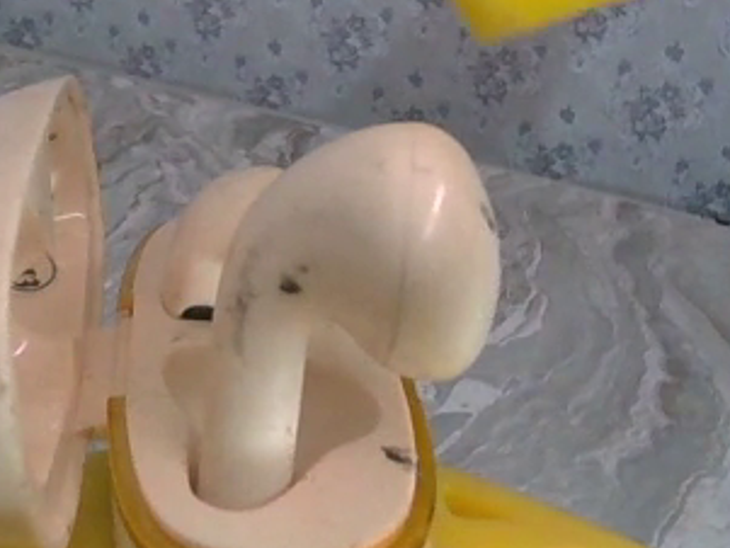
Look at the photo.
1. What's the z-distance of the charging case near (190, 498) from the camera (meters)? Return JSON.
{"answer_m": 0.067}
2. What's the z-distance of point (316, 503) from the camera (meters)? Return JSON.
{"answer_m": 0.068}
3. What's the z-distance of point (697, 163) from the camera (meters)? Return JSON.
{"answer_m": 0.701}
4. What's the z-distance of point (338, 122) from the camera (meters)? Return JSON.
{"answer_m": 0.750}
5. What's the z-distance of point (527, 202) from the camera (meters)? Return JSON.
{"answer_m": 0.653}
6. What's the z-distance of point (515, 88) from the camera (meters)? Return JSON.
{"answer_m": 0.699}
